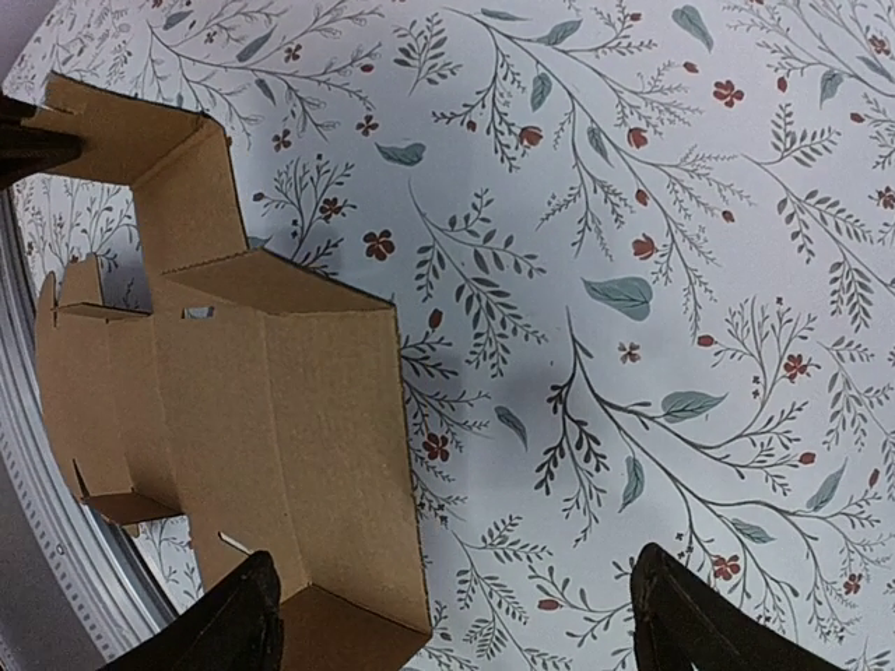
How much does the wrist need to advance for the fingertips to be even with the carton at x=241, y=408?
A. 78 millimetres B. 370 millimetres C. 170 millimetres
A
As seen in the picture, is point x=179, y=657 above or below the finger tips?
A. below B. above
A
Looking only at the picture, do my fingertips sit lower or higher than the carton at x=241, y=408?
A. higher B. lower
B
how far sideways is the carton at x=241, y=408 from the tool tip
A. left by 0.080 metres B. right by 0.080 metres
A
